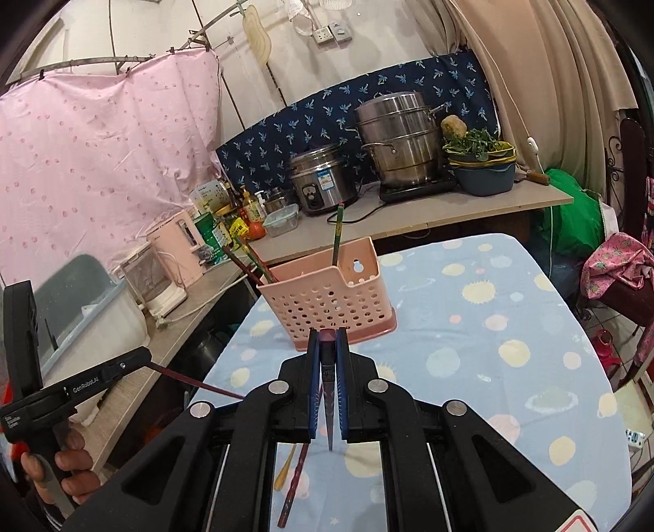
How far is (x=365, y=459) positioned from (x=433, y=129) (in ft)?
2.904

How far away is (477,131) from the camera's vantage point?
0.542 m

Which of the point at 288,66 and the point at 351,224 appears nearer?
the point at 351,224

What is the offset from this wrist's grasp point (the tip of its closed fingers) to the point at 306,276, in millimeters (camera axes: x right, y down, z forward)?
(-32, -34, 223)

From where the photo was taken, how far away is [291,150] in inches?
45.47

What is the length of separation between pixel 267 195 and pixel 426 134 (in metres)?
0.953

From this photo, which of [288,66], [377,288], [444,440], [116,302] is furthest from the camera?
[288,66]

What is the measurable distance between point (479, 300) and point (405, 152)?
55.7 cm

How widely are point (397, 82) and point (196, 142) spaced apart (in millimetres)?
1010

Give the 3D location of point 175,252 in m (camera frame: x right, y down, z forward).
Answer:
(-0.528, -0.077, 0.758)

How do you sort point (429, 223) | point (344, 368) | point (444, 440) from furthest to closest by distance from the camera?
point (429, 223) > point (344, 368) > point (444, 440)

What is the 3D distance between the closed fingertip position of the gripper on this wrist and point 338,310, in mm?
252

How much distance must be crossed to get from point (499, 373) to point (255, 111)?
149.8 centimetres

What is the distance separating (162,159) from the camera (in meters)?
0.902

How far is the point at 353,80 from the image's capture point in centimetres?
88.8

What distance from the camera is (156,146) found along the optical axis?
869 millimetres

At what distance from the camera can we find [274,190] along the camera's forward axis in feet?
3.928

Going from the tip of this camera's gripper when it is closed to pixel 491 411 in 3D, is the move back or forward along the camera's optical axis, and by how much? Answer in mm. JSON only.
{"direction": "forward", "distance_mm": 82}

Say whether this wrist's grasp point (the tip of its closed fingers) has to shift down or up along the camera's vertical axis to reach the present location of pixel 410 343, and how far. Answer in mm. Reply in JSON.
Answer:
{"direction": "down", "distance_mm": 66}

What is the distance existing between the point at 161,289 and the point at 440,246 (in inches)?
32.40

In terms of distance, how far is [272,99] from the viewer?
109.8 centimetres

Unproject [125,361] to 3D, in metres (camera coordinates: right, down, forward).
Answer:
(-0.179, 0.077, 0.160)

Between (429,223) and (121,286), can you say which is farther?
(429,223)

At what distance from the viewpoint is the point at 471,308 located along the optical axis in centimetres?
35.9

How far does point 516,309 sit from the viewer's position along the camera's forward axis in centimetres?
31.0

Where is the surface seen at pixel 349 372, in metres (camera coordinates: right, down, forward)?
(0.007, 0.034, 0.085)

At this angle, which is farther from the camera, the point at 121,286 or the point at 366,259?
the point at 121,286
